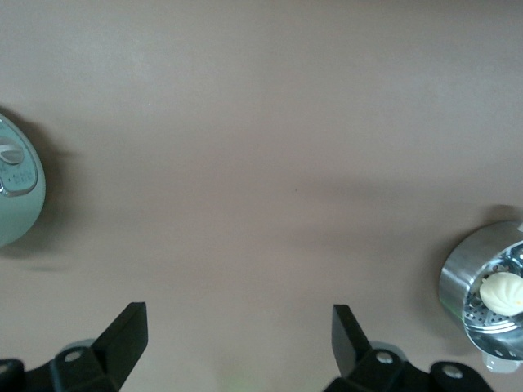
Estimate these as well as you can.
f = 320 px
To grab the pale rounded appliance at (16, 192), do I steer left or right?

left

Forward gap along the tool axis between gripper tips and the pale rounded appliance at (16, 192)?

28.8 cm

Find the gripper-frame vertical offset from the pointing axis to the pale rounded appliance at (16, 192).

up: 3.4 cm

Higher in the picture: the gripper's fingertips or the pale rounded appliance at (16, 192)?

the pale rounded appliance at (16, 192)

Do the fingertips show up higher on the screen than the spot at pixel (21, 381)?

yes

